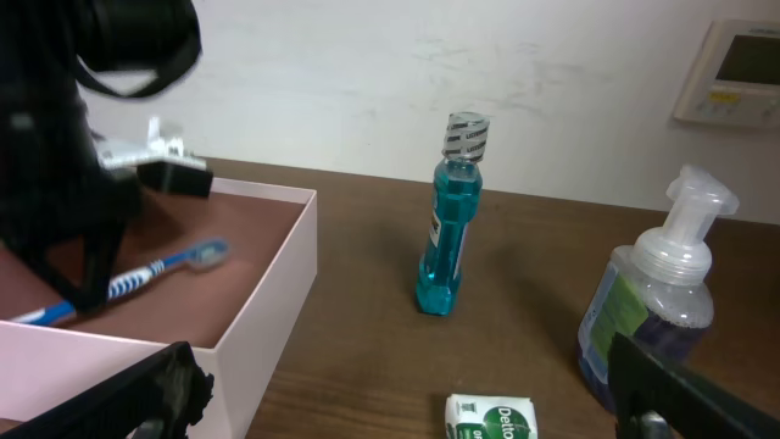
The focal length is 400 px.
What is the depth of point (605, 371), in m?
0.088
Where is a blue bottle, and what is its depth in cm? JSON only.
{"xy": [456, 176], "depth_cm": 29.9}
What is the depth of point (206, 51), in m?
0.569
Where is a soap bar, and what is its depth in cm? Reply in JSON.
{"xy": [480, 416], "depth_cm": 24.1}
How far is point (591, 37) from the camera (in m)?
0.511
